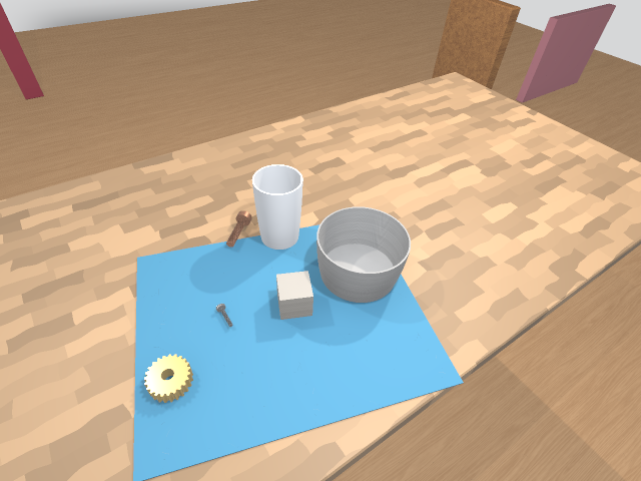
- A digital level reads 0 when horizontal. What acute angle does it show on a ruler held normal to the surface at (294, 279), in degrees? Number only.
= 90
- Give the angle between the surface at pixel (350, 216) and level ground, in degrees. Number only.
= 87
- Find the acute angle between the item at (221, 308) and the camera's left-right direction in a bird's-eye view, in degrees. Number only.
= 57
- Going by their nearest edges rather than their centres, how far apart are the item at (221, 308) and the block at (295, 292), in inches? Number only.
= 2
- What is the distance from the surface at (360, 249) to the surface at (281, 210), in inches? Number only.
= 5
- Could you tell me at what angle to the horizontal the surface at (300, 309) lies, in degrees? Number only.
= 90
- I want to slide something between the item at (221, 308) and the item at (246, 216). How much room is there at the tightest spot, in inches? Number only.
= 4
